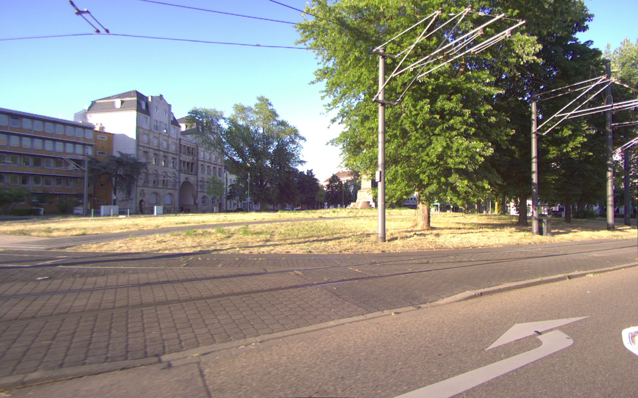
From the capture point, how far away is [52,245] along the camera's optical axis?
34.9ft

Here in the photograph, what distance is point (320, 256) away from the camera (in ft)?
30.6

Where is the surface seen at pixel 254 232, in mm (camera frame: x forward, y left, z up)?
(13831, 2822, -1286)

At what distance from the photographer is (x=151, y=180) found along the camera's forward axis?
7110cm

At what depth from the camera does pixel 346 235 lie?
42.6ft

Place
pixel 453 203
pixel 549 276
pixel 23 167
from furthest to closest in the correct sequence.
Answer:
pixel 23 167 → pixel 453 203 → pixel 549 276

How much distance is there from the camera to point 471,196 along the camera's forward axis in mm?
15498

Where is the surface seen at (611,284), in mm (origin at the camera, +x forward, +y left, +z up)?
(6482, -5746, -1589)

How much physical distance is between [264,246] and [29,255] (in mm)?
6154

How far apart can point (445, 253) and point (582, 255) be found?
4.35 meters

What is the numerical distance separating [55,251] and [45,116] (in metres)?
63.5

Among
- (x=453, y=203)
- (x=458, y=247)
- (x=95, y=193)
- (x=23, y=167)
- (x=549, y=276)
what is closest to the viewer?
(x=549, y=276)

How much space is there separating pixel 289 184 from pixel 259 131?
12.3 meters

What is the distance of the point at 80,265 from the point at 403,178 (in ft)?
44.1

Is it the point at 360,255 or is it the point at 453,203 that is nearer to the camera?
the point at 360,255

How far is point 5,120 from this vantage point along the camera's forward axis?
53587 millimetres

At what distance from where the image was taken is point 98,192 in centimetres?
6515

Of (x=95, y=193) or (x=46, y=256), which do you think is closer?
(x=46, y=256)

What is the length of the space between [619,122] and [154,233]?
92.8 feet

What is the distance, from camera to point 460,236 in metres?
13.7

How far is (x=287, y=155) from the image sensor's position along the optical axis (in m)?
64.4

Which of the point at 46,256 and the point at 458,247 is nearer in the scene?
the point at 46,256

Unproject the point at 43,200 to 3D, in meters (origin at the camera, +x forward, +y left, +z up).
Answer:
(54.94, 46.65, 0.15)
